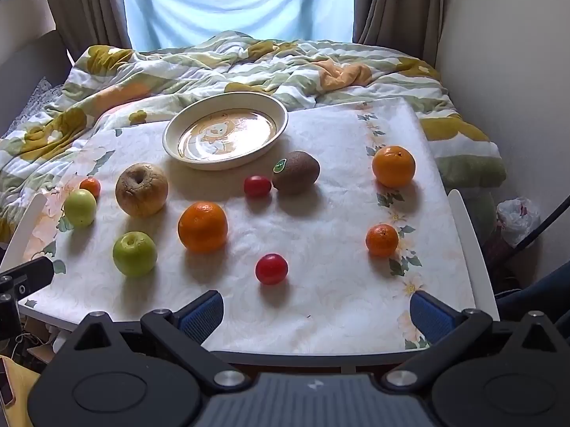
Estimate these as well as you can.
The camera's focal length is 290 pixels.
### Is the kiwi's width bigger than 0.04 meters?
Yep.

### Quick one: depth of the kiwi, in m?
0.343 meters.

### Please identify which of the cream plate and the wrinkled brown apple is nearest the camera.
Closer: the wrinkled brown apple

